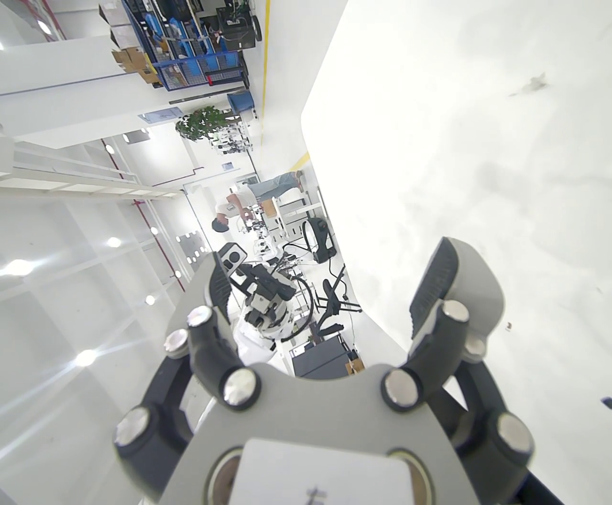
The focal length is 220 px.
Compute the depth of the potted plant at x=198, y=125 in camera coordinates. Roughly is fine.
15 ft

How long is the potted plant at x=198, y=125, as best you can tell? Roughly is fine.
4 ft

